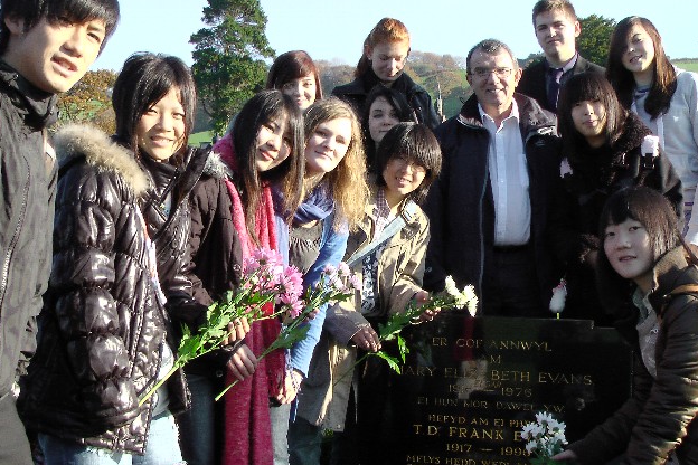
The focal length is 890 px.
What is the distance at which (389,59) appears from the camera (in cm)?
564

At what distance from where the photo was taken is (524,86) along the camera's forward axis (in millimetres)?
5738

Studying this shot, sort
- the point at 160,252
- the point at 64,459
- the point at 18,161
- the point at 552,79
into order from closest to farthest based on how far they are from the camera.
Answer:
1. the point at 18,161
2. the point at 64,459
3. the point at 160,252
4. the point at 552,79

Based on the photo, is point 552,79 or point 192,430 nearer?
point 192,430

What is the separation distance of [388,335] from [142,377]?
5.77ft

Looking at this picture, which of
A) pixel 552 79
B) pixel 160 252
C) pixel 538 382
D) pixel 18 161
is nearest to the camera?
pixel 18 161

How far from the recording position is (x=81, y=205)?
2600 mm

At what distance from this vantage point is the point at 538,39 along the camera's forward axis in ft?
18.4

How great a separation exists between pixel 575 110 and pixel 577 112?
18mm

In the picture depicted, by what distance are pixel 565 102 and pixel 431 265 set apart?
3.70 ft

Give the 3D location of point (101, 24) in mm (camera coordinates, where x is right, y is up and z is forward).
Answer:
(-632, 533, 2323)

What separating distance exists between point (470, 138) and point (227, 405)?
2.13 meters

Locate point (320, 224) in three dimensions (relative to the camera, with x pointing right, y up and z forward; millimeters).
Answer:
(-136, 40, 4285)

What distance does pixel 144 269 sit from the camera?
271 cm

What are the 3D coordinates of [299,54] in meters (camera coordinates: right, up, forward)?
(-0.29, 1.05, 5.28)

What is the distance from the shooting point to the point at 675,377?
3.32 meters

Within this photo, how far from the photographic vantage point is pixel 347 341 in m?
4.35

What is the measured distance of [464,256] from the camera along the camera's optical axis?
4823 mm

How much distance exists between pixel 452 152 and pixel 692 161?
1354 millimetres

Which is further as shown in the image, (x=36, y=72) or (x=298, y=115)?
(x=298, y=115)

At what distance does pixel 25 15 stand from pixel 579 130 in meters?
3.11

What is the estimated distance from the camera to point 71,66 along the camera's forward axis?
2.26 meters

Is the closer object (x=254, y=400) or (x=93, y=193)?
(x=93, y=193)
